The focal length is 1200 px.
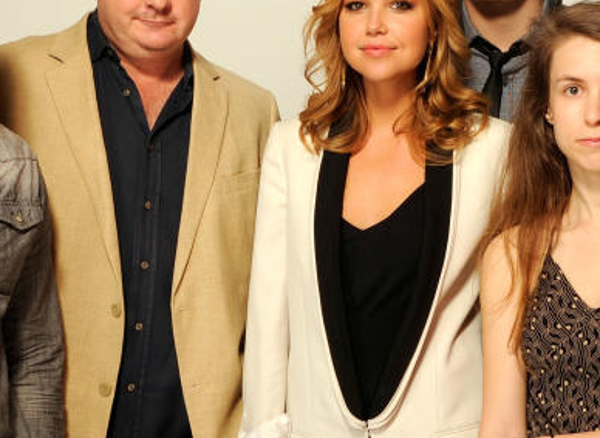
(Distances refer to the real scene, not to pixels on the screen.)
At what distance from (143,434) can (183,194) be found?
0.55 metres

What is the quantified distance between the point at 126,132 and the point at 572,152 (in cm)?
103

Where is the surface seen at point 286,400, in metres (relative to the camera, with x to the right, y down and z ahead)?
(-0.03, 0.40, 2.62)

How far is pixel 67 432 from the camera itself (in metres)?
2.66

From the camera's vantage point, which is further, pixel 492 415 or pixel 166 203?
pixel 166 203

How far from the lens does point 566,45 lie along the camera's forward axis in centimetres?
239

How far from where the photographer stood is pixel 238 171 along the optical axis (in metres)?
2.80

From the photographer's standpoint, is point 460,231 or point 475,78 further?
point 475,78

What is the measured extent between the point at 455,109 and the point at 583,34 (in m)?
0.34

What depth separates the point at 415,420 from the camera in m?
2.44

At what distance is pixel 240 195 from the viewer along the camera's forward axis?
2792 millimetres

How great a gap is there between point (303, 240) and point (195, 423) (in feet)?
1.65

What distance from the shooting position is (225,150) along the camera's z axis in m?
2.79

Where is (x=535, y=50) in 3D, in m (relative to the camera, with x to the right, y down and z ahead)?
(0.49, -0.35, 2.49)

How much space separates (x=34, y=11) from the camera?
434 centimetres

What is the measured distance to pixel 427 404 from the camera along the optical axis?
8.02ft

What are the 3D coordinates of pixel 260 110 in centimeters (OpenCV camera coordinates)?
(-9, -26, 293)

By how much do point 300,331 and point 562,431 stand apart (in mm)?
583

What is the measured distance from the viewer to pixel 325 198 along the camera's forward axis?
254cm

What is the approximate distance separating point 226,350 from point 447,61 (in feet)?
2.64
